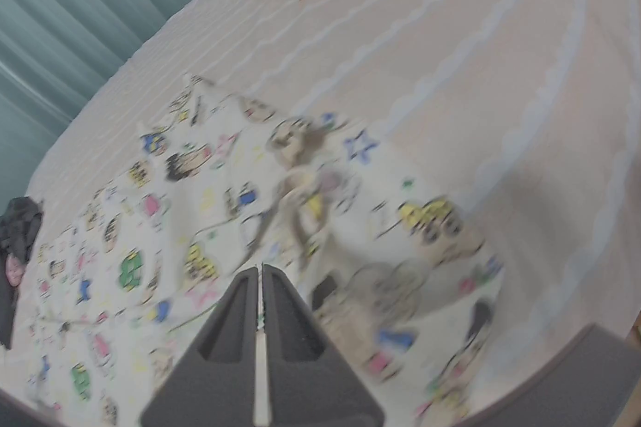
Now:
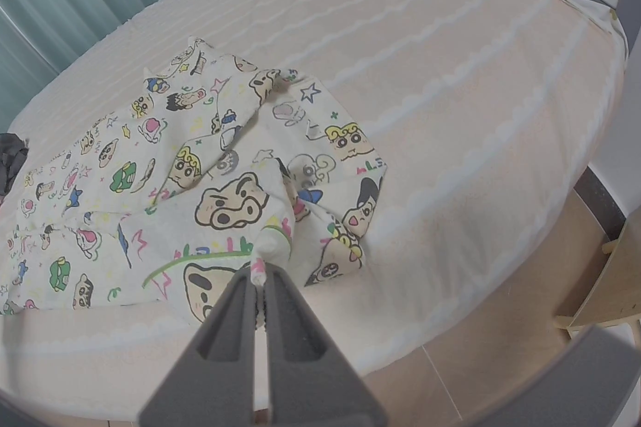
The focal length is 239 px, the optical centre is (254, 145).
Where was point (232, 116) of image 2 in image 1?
[252, 193]
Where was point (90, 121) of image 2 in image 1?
[93, 188]
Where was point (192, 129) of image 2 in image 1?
[202, 208]
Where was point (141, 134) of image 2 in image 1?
[143, 214]
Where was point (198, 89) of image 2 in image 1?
[203, 145]
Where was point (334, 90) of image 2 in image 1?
[397, 137]
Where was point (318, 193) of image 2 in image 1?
[410, 336]
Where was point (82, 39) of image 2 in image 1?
[89, 84]
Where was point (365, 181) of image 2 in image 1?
[479, 305]
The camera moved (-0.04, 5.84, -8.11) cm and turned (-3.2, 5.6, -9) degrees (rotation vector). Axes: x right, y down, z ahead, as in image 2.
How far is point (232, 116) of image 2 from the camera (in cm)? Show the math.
In image 1: (252, 193)
Lens distortion: small
With the camera's turn undone = (252, 193) rotated by (3.2, -5.6, 9) degrees = (222, 177)
Parallax in y = 177 - 116 = 61 px
Pixels from centre = 177 - 145 = 32 px
Depth = (focal length * move down - pixels from centre * move ahead) / parallax = (239 * 5.84 - 32 * (-8.11)) / 61 = (1395.76 - (-259.52)) / 61 = 1655.28 / 61 = 27.1 cm
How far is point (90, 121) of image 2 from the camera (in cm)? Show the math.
In image 1: (93, 188)
Lens distortion: too large to triangulate
Estimated depth: about 46.1 cm
